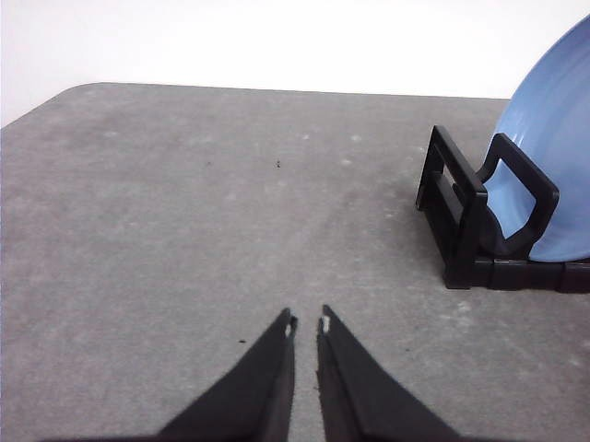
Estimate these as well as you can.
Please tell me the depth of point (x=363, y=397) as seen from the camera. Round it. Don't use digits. Three inches.
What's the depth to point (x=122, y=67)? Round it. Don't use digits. Twenty-seven inches.
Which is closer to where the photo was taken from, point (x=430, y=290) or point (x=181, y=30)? Point (x=430, y=290).
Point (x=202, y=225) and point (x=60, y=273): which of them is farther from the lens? Point (x=202, y=225).
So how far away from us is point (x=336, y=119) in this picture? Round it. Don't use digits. Twenty-three inches.
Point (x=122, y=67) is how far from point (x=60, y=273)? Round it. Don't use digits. Twenty inches.
